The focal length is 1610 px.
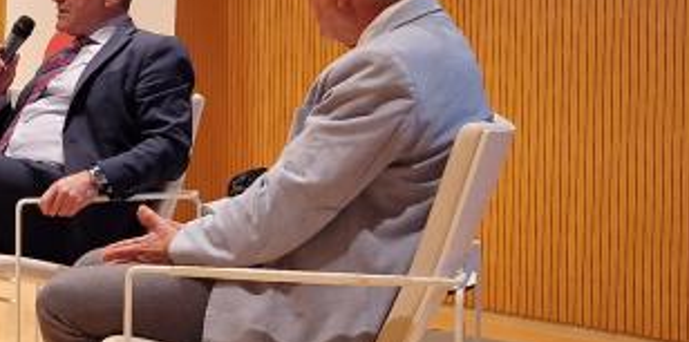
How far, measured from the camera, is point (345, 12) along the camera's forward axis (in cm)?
275

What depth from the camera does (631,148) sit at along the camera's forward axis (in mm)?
5243

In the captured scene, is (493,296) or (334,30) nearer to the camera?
(334,30)

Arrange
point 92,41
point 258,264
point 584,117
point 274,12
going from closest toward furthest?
point 258,264, point 92,41, point 584,117, point 274,12

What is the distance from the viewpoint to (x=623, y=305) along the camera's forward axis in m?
5.31

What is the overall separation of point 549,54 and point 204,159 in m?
1.90

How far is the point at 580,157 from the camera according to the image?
540 centimetres

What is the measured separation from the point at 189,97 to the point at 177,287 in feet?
3.99

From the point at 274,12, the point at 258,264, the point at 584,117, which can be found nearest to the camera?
the point at 258,264

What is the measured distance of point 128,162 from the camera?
3696mm

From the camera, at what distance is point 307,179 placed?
256 centimetres

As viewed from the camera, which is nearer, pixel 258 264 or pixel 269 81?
pixel 258 264

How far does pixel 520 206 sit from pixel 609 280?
44cm

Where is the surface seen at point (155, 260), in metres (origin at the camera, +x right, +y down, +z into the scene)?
(-0.33, 0.16, 2.78)

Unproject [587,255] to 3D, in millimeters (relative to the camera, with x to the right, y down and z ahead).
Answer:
(798, 279, 5413)

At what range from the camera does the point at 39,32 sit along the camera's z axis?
687 centimetres

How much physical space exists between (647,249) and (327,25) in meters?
2.67

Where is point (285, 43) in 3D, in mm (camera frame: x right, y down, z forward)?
(-236, -508, 6393)

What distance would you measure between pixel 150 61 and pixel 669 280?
2079 mm

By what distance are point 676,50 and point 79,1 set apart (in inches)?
80.1

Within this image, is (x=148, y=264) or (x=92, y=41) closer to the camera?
(x=148, y=264)

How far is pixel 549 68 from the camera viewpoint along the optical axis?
5474 millimetres

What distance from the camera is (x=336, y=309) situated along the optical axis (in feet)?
8.55
